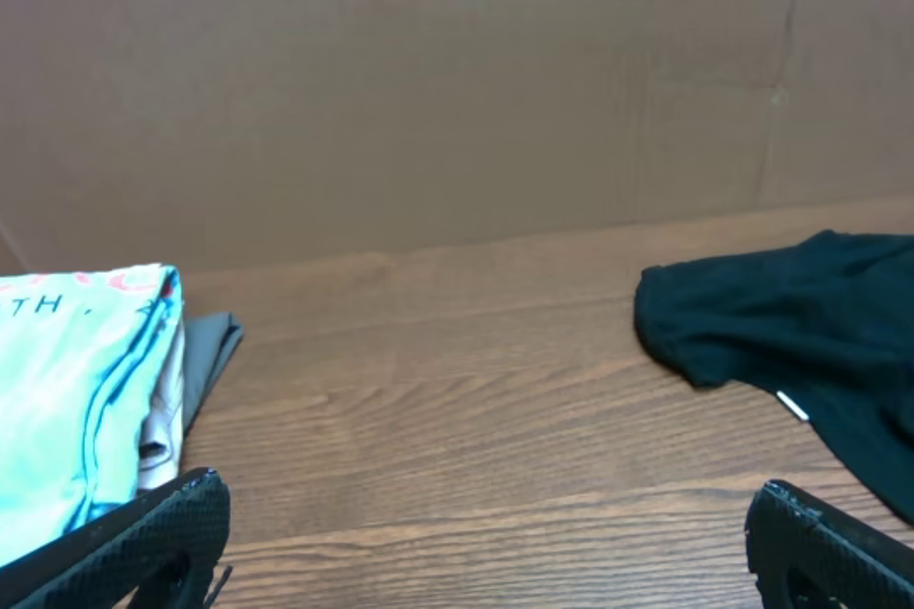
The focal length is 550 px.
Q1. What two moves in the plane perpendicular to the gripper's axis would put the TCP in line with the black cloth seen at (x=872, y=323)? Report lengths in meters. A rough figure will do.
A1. 0.28 m right, 0.12 m down.

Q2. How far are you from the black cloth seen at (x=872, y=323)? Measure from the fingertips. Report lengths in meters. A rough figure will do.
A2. 0.42 m.

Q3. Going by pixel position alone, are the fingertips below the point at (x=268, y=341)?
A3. Yes.

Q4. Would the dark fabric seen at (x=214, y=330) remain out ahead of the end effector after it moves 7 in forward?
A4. Yes.

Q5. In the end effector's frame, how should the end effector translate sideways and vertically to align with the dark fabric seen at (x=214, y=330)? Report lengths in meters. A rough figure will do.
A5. 0.22 m left, 0.14 m down.

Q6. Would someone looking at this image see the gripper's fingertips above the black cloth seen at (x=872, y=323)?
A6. No.

